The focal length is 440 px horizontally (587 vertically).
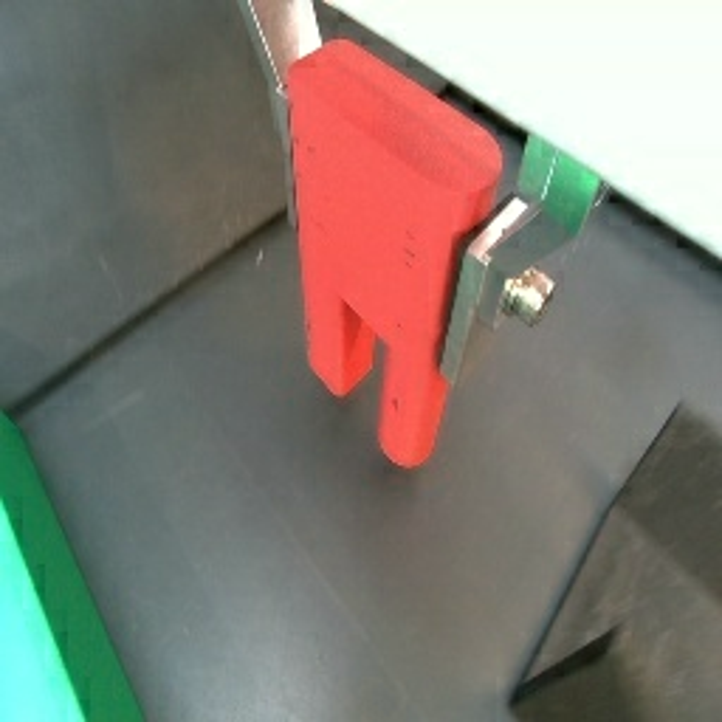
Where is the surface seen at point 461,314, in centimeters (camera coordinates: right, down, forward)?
(2.9, -1.0, 11.8)

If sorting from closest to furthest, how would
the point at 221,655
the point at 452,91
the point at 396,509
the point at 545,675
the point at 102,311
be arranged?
the point at 545,675 < the point at 221,655 < the point at 396,509 < the point at 102,311 < the point at 452,91

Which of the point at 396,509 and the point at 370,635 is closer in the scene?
the point at 370,635

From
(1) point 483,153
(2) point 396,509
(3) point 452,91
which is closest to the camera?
(1) point 483,153

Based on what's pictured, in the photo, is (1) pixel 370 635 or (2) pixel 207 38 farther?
(2) pixel 207 38

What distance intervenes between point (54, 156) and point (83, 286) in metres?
0.045

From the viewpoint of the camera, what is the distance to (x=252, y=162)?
0.821ft

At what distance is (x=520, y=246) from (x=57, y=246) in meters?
0.204

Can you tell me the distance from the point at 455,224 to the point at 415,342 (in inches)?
1.38

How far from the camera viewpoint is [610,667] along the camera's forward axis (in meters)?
0.097

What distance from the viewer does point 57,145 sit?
0.202 m

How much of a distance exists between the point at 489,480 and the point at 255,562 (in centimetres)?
10.3

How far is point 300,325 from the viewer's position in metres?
0.232

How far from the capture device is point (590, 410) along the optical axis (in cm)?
21.1

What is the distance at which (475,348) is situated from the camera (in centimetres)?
12.9

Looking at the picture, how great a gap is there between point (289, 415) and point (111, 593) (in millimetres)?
88

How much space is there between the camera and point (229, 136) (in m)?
0.243

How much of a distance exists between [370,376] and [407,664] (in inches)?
3.81

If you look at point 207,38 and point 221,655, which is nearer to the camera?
point 221,655

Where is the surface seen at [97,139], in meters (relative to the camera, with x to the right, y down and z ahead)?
(-0.122, -0.081, 0.210)

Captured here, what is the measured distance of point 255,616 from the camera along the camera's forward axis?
6.57 inches

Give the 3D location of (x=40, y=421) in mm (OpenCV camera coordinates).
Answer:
(-145, 20, 203)

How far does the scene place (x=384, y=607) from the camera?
16.9 cm
